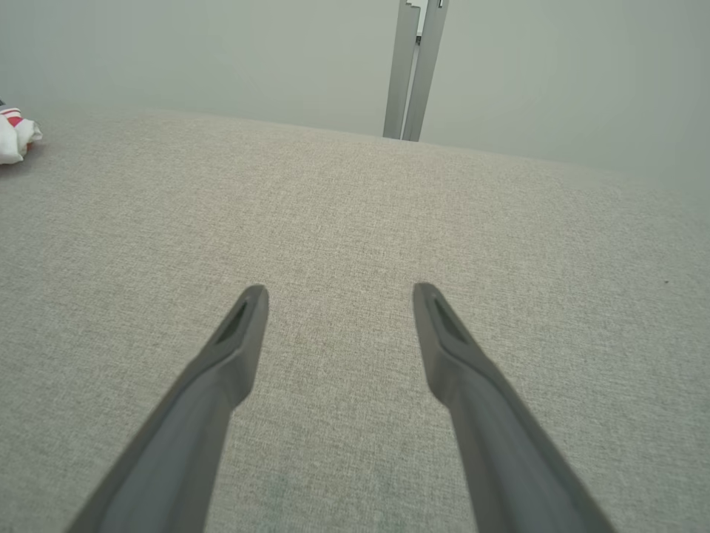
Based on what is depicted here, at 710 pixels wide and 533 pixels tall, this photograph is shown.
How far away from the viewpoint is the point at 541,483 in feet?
0.19

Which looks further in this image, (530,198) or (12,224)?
(530,198)

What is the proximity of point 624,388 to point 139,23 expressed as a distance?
920 millimetres

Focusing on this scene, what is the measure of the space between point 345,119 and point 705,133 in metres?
0.64

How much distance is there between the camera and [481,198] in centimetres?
34.3

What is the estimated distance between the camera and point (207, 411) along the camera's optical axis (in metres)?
0.07

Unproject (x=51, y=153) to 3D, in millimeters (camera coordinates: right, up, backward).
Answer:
(-315, 118, -347)

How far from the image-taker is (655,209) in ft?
1.21

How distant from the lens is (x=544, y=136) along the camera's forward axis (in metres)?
0.70

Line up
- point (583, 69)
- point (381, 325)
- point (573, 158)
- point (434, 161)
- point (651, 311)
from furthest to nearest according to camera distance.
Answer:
point (573, 158), point (583, 69), point (434, 161), point (651, 311), point (381, 325)

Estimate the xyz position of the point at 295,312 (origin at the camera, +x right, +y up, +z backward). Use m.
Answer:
(-0.038, -0.029, -0.228)

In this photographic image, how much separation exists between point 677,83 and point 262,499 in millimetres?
832

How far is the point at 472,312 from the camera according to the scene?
0.24 m

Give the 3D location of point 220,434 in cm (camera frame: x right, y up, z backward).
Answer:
(-2.7, -3.4, -7.1)

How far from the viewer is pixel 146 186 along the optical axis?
311 millimetres

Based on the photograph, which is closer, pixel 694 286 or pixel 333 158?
pixel 694 286

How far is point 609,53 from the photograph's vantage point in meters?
0.60

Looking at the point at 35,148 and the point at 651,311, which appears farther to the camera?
the point at 35,148

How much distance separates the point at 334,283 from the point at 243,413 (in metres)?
0.10

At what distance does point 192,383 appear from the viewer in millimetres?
70

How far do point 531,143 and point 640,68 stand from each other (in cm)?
19.2

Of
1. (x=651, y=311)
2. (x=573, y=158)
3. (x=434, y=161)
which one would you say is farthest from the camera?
(x=573, y=158)

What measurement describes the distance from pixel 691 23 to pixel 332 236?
2.252 ft
